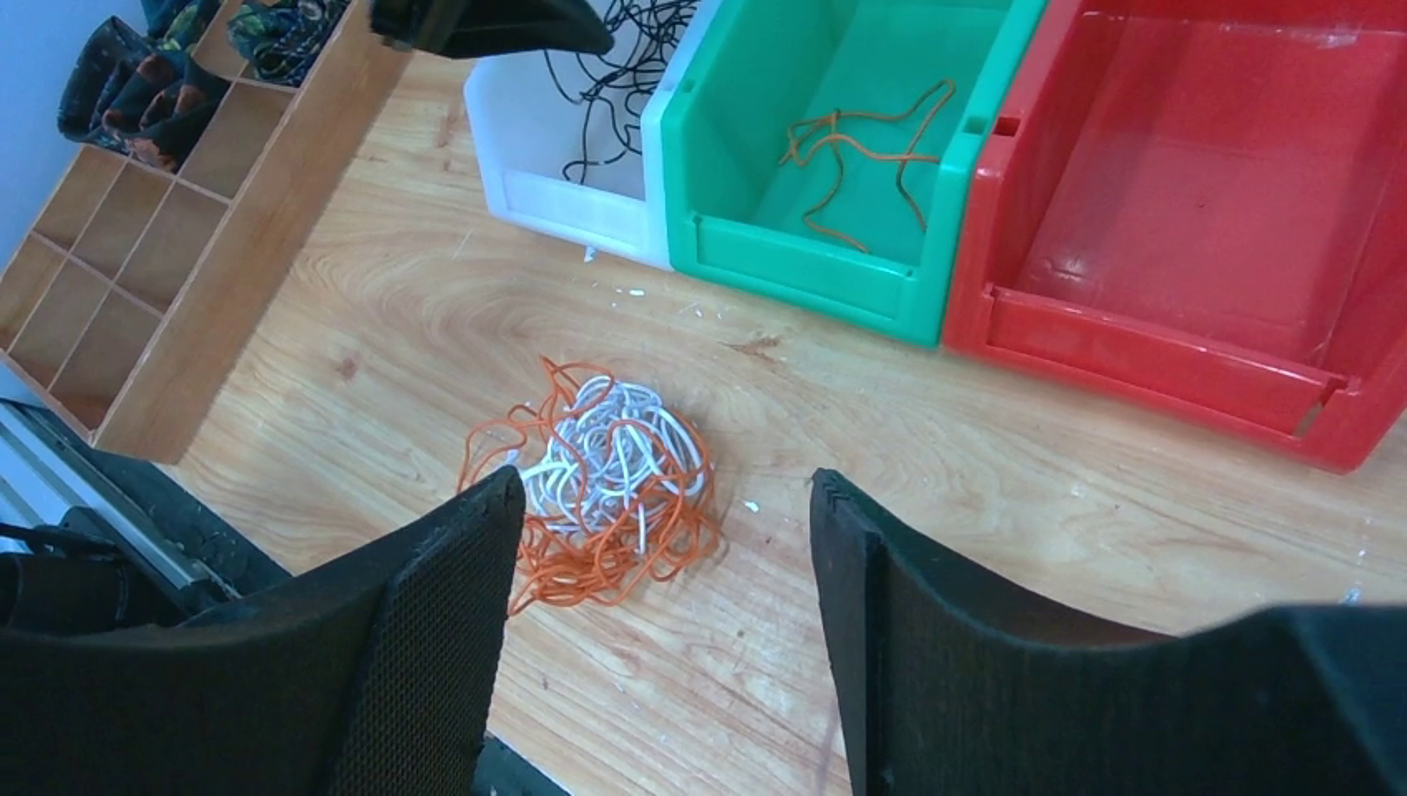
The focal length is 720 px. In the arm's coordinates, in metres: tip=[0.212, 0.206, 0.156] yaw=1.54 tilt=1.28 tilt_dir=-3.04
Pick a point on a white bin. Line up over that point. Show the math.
White bin: at (603, 214)
Going straight down, the gripper lands at: (835, 576)
Gap right in the picture ≈ -0.085 m
Gap up in the picture ≈ 0.161 m
Picture right, in the arm's axes = (cos(yaw), sin(yaw)) = (cos(1.54), sin(1.54)) = (0.031, 1.000)
Picture up, in the arm's axes = (-sin(yaw), cos(yaw)) = (-1.000, 0.031)
Move = gap right × picture right + gap up × picture up = -0.085 × (0.031, 1.000) + 0.161 × (-1.000, 0.031) = (-0.164, -0.080) m
New position = tip + move = (0.212, 0.206) + (-0.164, -0.080) = (0.048, 0.126) m
Length of the move = √((-0.164)² + (-0.080)²) = 0.182 m
Lined up already (within 0.02 m)? 0.182 ≥ 0.02, so no
